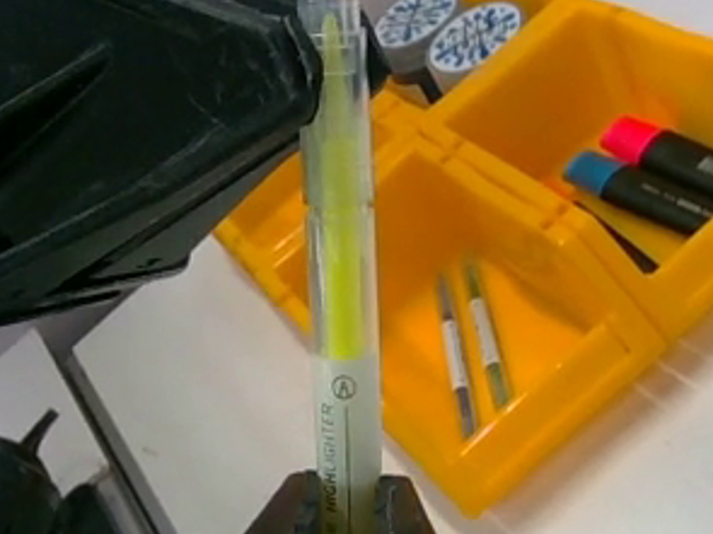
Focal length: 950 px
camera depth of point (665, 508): 395 millimetres
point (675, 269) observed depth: 424 millimetres
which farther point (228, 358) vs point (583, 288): point (228, 358)
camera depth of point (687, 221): 475 millimetres
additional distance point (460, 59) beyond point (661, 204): 76 millimetres
